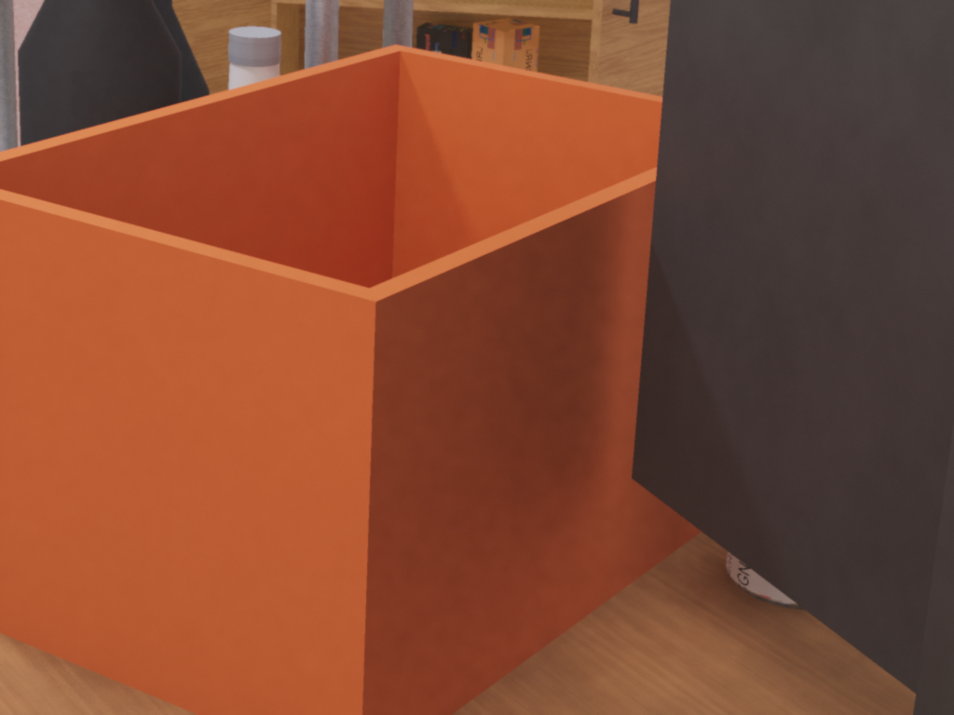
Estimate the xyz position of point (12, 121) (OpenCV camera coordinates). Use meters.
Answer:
(-0.346, -0.176, 1.568)

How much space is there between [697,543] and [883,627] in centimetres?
29.3

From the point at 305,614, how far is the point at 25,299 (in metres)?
0.191

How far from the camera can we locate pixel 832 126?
0.844 m

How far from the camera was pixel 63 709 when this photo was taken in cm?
95.1

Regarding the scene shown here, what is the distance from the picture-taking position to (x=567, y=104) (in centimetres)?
119.0

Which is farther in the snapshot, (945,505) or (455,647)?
(455,647)

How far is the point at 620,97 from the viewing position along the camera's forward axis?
116.9 cm

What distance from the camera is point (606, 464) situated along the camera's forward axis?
3.402 ft

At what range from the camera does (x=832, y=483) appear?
0.874m

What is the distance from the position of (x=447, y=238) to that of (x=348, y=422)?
42.2cm

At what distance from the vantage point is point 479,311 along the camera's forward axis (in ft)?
2.946

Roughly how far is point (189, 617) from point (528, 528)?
0.163m

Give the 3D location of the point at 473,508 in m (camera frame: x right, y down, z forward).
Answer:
(-0.001, 0.067, 0.935)

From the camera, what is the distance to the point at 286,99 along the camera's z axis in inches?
45.72

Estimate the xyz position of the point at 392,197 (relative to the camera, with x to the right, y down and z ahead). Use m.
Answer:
(-0.051, -0.097, 1.274)

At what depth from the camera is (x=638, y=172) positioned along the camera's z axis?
117.6 centimetres

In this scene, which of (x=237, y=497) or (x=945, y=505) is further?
(x=237, y=497)

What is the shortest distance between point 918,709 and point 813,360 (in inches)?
6.15

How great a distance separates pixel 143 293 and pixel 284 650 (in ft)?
0.543

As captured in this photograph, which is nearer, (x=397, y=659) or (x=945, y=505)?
(x=945, y=505)
